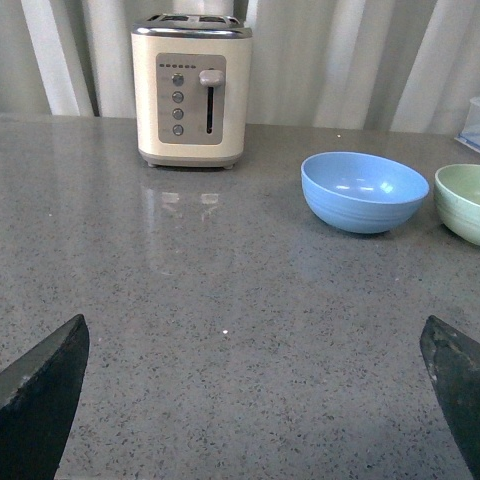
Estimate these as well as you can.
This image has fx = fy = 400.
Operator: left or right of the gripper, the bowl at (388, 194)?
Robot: Right
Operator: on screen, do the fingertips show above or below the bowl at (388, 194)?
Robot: Below
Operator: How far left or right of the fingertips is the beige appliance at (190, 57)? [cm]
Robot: Left by 3.6 cm
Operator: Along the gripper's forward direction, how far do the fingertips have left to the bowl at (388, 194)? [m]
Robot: About 0.354 m
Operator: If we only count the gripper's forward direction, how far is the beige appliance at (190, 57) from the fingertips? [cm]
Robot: About 44.6 cm
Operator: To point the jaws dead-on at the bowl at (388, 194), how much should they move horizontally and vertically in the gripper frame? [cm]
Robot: Right by 19.6 cm / down by 11.1 cm
